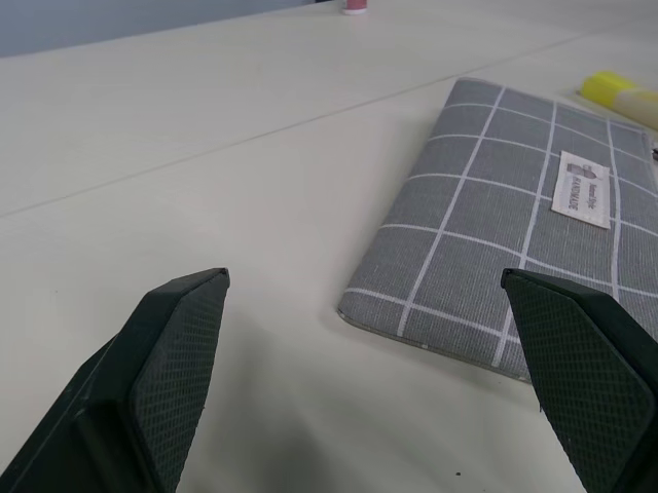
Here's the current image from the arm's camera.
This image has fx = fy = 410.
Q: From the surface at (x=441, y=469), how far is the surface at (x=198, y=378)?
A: 3.3 inches
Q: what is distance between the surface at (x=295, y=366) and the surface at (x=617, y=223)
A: 6.5 inches
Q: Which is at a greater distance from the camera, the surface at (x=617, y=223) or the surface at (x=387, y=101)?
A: the surface at (x=387, y=101)
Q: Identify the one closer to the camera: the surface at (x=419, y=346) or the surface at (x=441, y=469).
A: the surface at (x=441, y=469)
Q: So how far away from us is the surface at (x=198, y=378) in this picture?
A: 3.2 inches
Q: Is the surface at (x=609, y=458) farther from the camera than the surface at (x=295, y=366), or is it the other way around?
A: the surface at (x=295, y=366)
